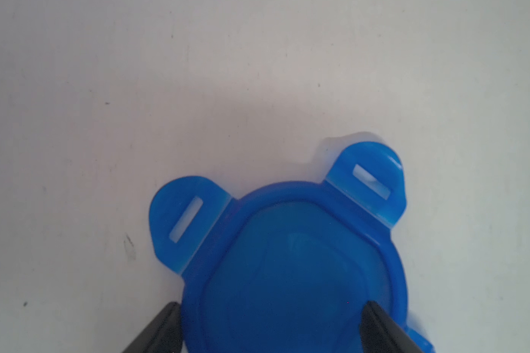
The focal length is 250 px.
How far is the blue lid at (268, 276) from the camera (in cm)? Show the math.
True span ~ 7.8 cm
Edge pixels: (184, 293), (396, 251)
Apparent span = sqrt((396 - 184)**2 + (293 - 251)**2) = 216 px
Depth = focal length * true span / apparent span = 250 * 7.8 / 216 = 9.0 cm
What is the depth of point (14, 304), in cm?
9.5
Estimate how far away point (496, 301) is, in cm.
10.7
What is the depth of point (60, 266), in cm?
9.7
